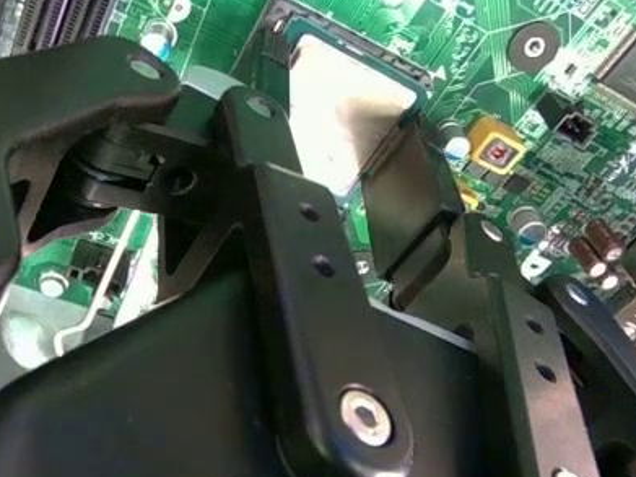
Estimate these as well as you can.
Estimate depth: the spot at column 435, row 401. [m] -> 0.084 m
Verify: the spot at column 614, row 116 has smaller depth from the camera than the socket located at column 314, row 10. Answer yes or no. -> no
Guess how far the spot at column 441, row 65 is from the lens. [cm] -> 15.1 cm
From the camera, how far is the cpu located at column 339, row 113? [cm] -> 14.9 cm
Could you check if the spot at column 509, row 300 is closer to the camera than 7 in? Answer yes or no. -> yes
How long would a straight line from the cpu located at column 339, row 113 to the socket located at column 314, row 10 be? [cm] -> 2.4 cm
